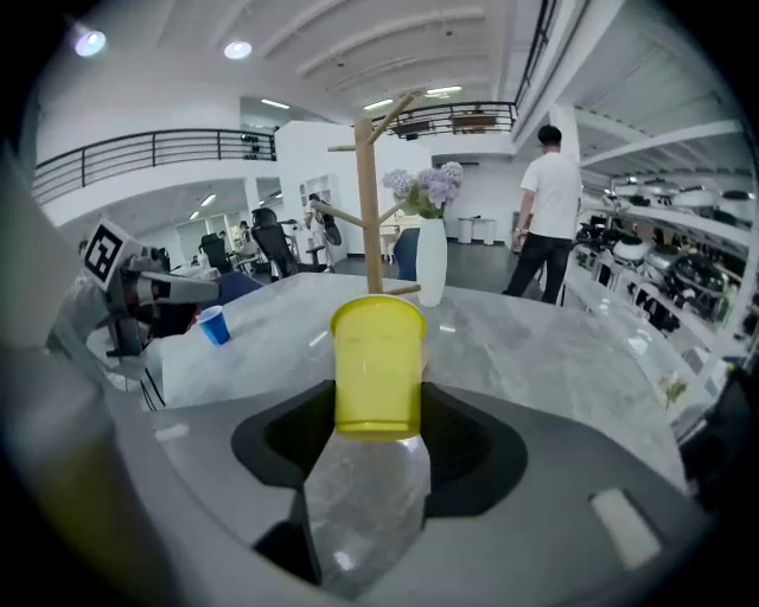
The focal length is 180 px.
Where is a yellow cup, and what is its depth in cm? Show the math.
Position in the image: (377, 332)
Edges: (336, 367), (421, 367)
Size in pixels = 421 - 336 = 85 px
Physical size ~ 4.8 cm
Depth = focal length * physical size / size in pixels = 180 * 4.8 / 85 = 10.2 cm
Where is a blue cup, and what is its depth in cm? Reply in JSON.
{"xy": [215, 321], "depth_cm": 32.2}
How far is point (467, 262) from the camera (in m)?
3.214
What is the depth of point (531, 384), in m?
0.209
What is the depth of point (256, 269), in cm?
361.6
